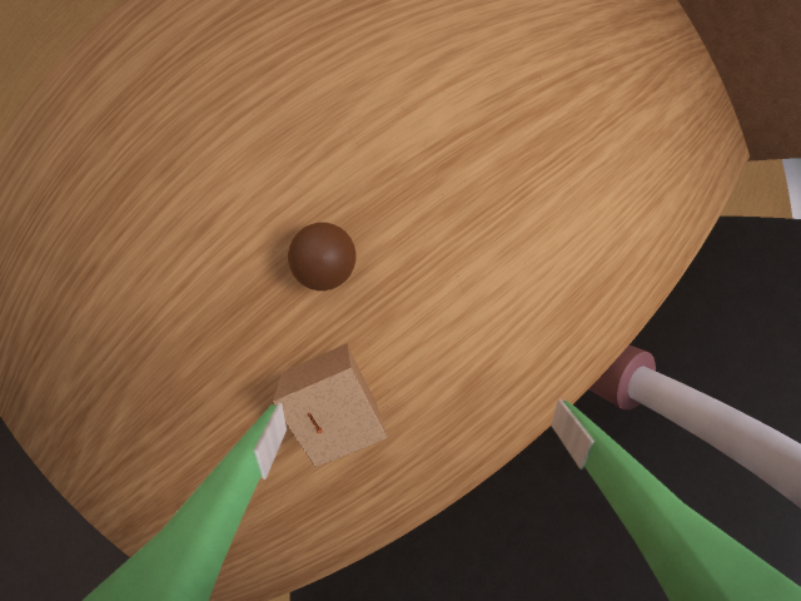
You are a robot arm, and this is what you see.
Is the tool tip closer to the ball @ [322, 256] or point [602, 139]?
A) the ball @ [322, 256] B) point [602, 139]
A)
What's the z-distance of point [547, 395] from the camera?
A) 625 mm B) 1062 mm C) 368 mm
C)
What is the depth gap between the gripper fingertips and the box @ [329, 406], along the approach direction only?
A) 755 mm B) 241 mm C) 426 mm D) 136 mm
D)
